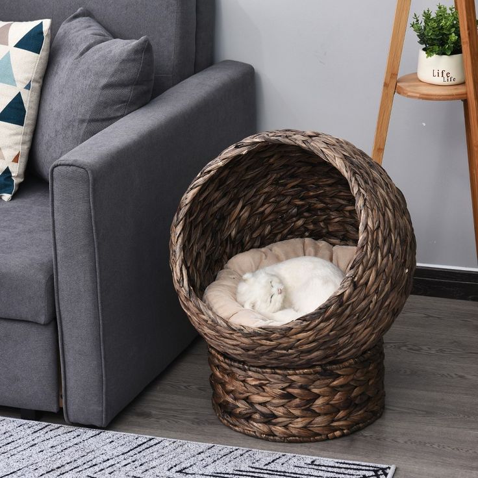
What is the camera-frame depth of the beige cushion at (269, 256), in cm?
332.9
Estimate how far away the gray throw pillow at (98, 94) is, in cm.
334.3
